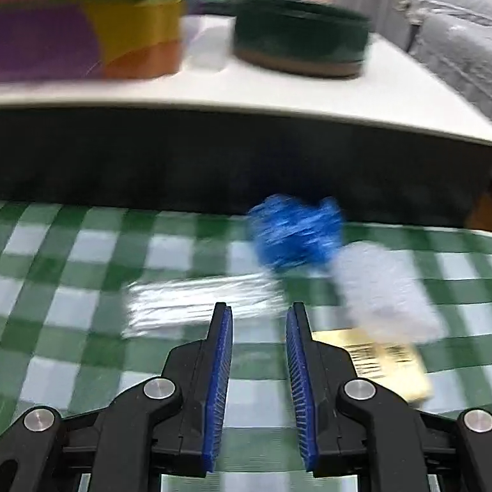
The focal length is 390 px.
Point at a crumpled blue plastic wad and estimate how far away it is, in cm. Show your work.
Position in the image: (294, 234)
Opposite edges: (250, 233), (342, 232)
Span in the image = sqrt((342 - 250)^2 + (233 - 232)^2) = 92 px
Actual span: about 7.0 cm
Distance = focal length * actual span / span in the image = 390 * 7.0 / 92 = 29.7 cm
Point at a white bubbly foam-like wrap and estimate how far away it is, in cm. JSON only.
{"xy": [382, 292], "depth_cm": 21.9}
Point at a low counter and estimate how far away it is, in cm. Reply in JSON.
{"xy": [196, 156], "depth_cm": 29.3}
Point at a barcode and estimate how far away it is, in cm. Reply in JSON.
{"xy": [388, 362], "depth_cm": 20.2}
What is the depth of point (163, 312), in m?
0.244
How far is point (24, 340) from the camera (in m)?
0.208
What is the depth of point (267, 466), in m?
0.173
